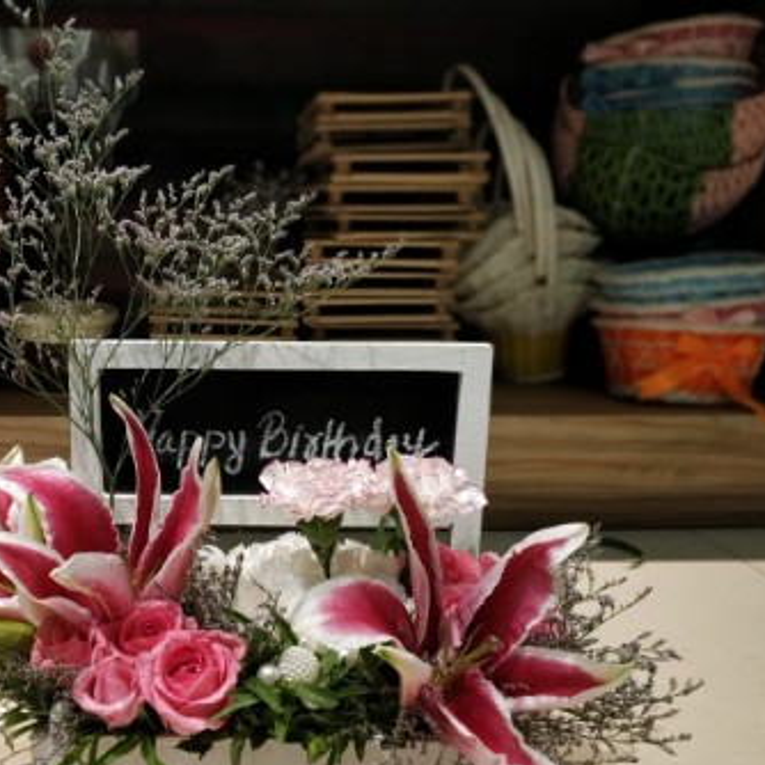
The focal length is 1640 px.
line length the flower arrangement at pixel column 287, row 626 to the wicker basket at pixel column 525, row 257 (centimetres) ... 57
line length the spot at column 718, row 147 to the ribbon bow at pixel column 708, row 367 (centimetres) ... 18
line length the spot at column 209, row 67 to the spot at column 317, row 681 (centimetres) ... 75
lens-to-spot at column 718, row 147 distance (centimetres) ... 135
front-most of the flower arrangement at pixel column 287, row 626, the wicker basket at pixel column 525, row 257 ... flower arrangement
